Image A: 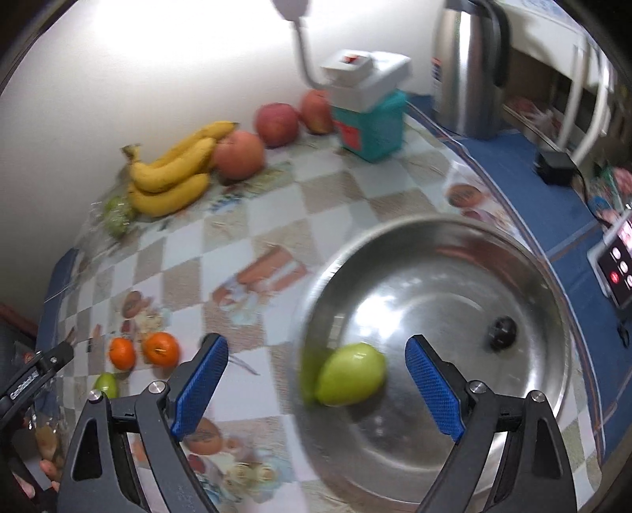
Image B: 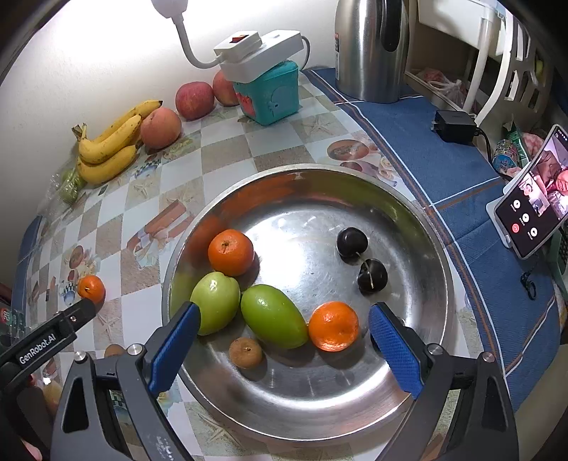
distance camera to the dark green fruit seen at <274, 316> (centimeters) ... 14.3
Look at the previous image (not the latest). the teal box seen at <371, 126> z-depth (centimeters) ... 23.7
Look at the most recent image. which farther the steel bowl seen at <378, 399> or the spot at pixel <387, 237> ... spot at pixel <387, 237>
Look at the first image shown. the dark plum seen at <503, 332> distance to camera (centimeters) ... 14.3
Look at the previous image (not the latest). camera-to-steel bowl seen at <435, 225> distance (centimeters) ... 19.0
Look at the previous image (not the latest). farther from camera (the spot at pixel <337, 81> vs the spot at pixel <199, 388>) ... spot at pixel <337, 81>
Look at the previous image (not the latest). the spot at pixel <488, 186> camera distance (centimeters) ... 23.1
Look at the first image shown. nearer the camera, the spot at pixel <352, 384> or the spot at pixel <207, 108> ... spot at pixel <352, 384>
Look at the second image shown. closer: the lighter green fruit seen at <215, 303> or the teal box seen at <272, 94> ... lighter green fruit
